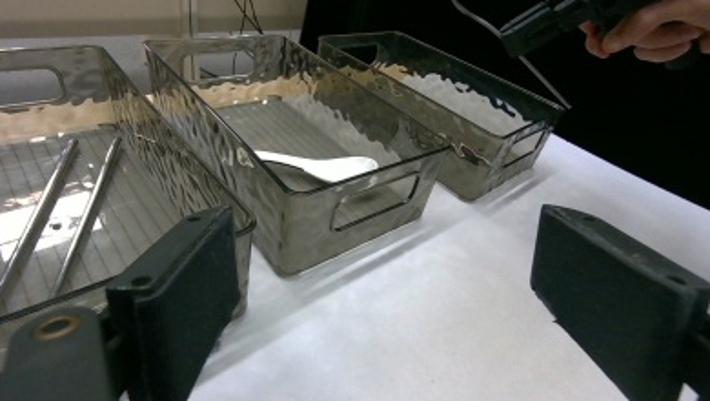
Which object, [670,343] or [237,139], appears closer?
[670,343]

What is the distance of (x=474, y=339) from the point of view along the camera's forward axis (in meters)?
0.267

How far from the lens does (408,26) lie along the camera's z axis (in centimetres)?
111.8

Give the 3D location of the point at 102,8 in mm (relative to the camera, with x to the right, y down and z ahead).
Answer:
(-824, -628, 1277)

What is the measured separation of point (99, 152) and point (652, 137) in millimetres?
895

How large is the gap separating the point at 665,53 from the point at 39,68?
19.85 inches

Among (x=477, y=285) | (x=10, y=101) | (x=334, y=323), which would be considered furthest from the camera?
(x=10, y=101)

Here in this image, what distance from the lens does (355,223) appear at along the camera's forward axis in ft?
0.948

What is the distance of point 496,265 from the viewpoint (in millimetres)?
330

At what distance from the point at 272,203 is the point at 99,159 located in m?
0.189

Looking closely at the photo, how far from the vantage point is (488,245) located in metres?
0.348

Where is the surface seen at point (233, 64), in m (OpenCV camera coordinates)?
(-0.134, -0.150, 0.436)

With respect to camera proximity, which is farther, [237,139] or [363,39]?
[363,39]

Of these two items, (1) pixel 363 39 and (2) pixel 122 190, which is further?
(1) pixel 363 39

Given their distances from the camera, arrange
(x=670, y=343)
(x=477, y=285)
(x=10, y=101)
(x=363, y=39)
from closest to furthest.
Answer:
1. (x=670, y=343)
2. (x=477, y=285)
3. (x=10, y=101)
4. (x=363, y=39)

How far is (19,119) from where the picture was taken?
329 millimetres

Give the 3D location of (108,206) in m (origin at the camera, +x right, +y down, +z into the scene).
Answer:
(-0.184, 0.005, 0.293)

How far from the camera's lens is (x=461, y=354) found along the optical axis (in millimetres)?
255

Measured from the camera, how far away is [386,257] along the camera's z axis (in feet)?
1.023

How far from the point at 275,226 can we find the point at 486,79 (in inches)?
14.23

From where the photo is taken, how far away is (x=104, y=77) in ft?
1.133

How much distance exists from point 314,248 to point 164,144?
0.128 m
